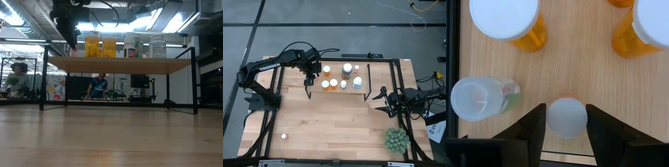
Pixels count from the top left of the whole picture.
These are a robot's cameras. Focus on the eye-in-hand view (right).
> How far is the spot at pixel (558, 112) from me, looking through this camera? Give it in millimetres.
Depth: 92 millimeters.
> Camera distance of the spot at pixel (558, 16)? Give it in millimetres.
155 millimeters, roughly.
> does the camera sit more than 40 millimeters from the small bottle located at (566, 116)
yes
